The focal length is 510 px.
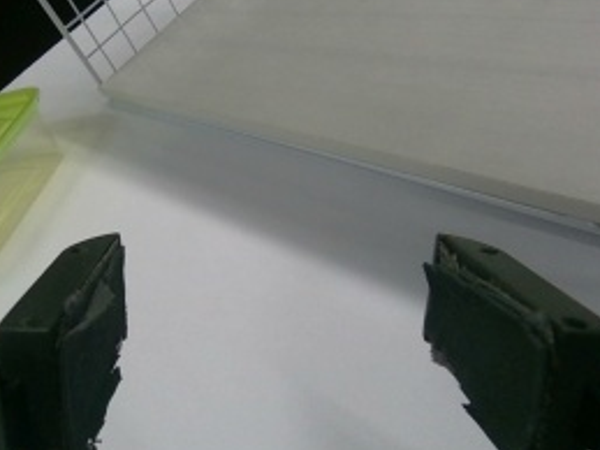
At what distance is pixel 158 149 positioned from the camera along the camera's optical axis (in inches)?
12.50

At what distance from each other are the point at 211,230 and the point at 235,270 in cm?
3.2

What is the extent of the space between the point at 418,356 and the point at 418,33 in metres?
0.174

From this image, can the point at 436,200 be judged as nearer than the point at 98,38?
Yes

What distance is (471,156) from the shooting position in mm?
208

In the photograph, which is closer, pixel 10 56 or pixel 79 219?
pixel 79 219

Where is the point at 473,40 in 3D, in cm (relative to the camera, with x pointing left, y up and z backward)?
(-8.1, 8.8, -25.5)

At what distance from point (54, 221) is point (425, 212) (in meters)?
0.225

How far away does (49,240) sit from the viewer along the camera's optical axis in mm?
294

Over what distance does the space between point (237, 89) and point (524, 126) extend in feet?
0.529

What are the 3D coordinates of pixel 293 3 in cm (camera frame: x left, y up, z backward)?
(0.6, 15.0, -34.8)

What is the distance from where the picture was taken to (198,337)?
211 mm

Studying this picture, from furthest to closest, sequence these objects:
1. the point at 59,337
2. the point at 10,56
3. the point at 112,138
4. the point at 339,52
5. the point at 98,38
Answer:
1. the point at 10,56
2. the point at 98,38
3. the point at 112,138
4. the point at 339,52
5. the point at 59,337

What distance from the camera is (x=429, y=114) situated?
0.232 meters

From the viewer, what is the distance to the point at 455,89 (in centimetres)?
23.7

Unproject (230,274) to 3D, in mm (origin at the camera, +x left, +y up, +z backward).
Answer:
(32, -23, -229)

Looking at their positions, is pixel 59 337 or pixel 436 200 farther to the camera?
pixel 436 200

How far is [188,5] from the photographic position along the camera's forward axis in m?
0.417

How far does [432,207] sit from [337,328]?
0.214ft

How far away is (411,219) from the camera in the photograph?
0.712 feet

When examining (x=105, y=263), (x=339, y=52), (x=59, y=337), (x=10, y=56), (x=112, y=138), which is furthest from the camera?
(x=10, y=56)

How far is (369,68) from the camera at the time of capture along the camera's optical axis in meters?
0.269

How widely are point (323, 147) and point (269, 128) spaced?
0.036 metres
